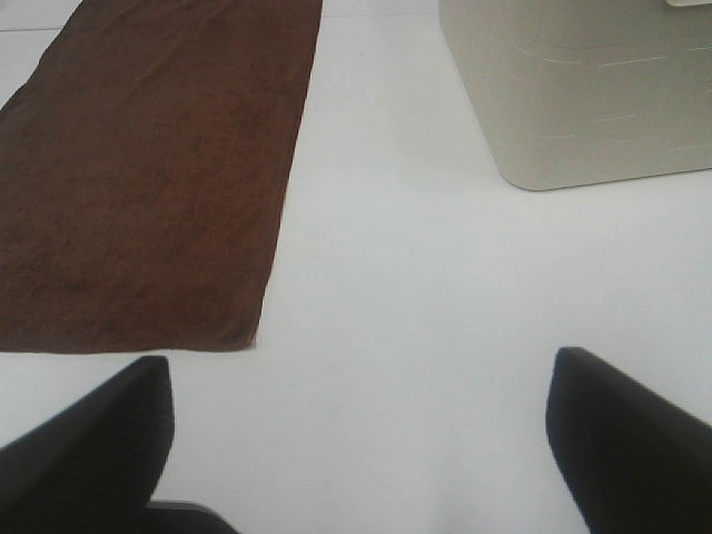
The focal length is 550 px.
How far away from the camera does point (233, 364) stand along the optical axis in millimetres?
397

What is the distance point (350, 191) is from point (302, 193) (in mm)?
44

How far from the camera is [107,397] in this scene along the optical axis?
0.315ft

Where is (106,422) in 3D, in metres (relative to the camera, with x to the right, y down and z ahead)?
(-0.040, 0.028, 0.091)

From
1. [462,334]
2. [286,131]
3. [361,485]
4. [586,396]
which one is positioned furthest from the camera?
[286,131]

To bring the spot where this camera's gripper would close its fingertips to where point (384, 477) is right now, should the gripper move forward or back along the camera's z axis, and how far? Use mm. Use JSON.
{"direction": "forward", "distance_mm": 222}

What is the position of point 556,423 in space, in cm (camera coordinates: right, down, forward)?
(4.2, 3.6, 11.6)

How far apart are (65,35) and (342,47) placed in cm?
34.8

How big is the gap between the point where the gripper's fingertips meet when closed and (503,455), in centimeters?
26.2

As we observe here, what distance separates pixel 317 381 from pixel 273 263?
112 mm

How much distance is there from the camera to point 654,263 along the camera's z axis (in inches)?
17.04

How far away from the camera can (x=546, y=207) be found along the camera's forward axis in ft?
1.563

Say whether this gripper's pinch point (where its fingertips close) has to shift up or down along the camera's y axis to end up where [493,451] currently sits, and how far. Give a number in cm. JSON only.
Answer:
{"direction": "down", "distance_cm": 9.5}

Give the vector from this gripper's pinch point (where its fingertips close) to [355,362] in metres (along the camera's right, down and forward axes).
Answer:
(-0.001, 0.049, 0.273)

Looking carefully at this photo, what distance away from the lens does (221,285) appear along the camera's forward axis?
0.440m

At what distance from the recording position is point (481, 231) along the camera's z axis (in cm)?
46.2

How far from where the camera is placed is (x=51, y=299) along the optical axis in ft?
1.440

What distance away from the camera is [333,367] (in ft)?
1.282

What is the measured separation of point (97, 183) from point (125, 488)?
1.562 feet

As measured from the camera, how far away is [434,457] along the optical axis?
34.8 cm

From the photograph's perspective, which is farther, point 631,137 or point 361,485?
point 631,137

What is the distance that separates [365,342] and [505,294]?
113 mm

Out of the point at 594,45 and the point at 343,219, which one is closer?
the point at 594,45

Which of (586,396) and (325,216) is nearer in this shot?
(586,396)

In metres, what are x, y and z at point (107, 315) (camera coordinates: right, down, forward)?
(-0.189, 0.051, 0.427)

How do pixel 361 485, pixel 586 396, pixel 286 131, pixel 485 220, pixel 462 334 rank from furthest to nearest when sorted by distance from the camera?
1. pixel 286 131
2. pixel 485 220
3. pixel 462 334
4. pixel 361 485
5. pixel 586 396

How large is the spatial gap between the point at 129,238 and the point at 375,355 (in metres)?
0.237
